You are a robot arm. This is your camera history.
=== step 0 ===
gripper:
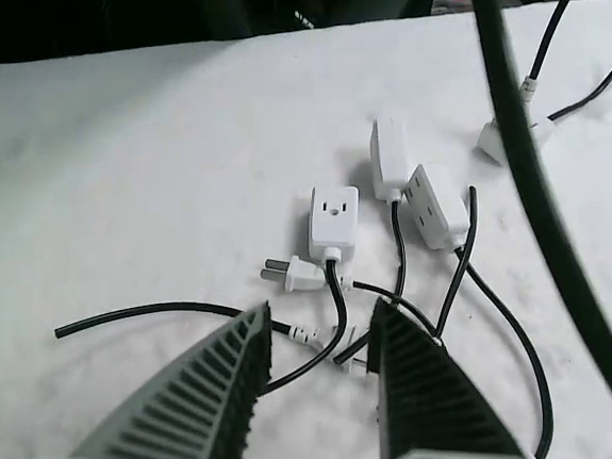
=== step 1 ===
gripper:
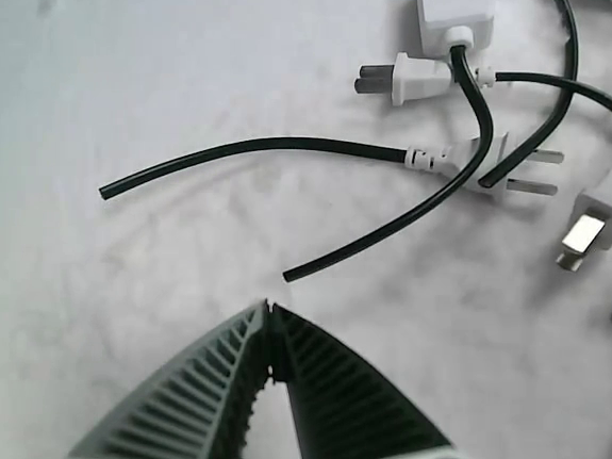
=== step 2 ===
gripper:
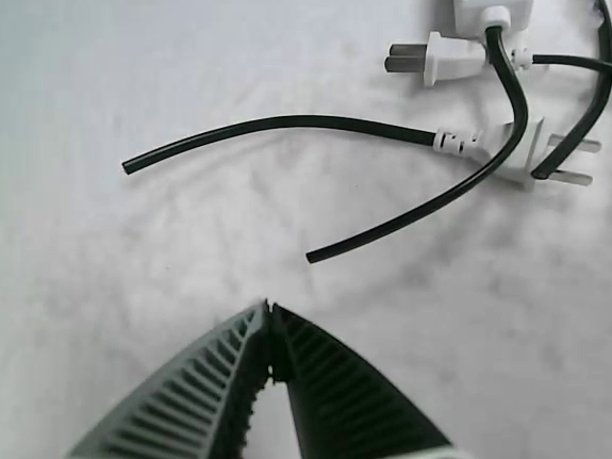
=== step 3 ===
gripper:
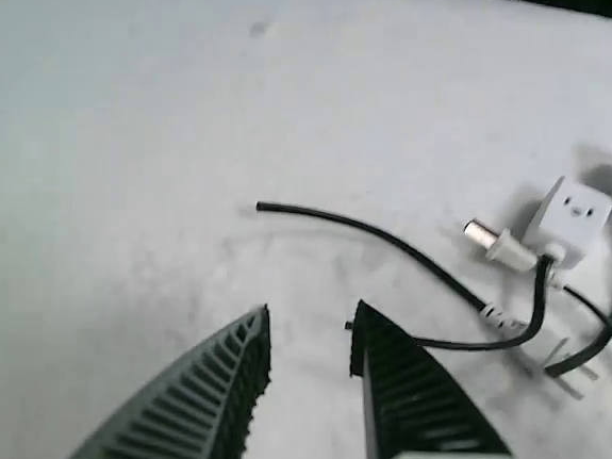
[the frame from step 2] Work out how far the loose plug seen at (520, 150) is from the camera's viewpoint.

roughly 153mm

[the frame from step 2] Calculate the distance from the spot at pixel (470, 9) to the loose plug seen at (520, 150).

roughly 53mm

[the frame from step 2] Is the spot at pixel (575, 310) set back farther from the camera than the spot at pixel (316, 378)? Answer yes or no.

yes

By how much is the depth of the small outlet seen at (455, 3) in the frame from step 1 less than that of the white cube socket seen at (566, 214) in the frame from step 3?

46mm

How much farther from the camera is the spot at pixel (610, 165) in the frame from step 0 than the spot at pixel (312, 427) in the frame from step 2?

216mm

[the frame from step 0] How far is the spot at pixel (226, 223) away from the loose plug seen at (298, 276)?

roughly 54mm

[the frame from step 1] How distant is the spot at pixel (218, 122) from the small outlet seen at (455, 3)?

roughly 94mm

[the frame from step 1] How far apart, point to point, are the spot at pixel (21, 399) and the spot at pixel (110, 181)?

roughly 82mm

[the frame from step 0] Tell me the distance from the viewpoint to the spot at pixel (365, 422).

roughly 223mm

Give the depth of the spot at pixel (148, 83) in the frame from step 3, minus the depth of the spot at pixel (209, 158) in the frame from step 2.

70mm

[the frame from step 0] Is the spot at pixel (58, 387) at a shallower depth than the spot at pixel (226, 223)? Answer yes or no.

yes

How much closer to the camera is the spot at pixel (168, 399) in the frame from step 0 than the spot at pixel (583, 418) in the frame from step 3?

102mm

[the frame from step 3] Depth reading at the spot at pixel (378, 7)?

roughly 288mm

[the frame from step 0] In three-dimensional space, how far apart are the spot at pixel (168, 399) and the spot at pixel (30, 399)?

roughly 169mm

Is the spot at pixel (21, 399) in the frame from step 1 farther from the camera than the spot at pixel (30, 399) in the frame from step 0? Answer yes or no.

no

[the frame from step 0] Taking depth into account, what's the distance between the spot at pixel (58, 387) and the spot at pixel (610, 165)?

roughly 338mm

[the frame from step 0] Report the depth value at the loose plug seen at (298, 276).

roughly 252mm

